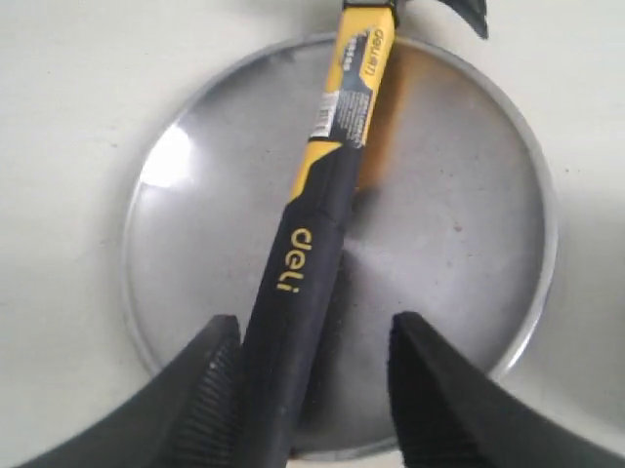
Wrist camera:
### Give the pixel coordinates of the plate.
(459, 224)

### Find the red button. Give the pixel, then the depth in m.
No red button in this image.

### Give a pixel on a hammer, and its distance along the optical axis in m.
(322, 205), 0.206 m

### What margin of depth does the point at (284, 168) have over the point at (577, 348)? In m, please. Number only.
0.060

